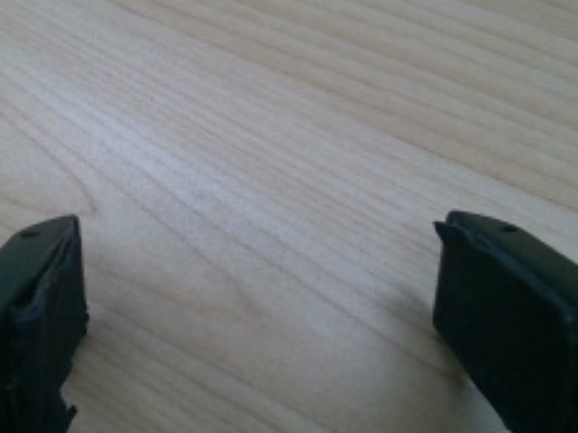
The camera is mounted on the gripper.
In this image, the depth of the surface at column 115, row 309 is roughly 10.1 centimetres.
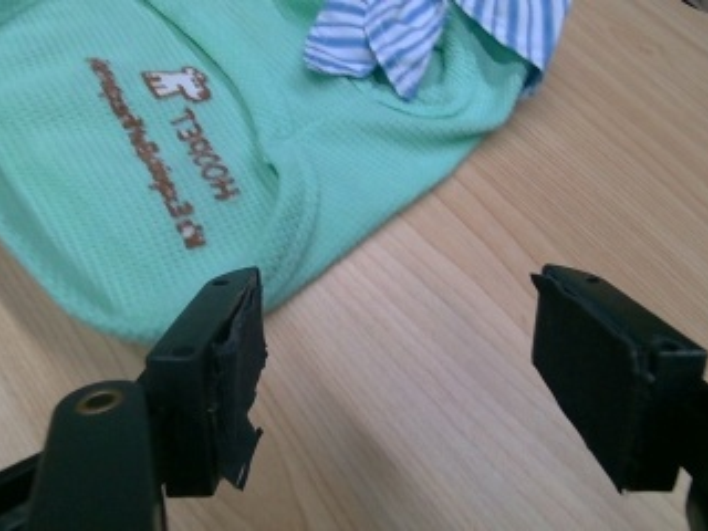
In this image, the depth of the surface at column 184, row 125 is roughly 17.2 centimetres.
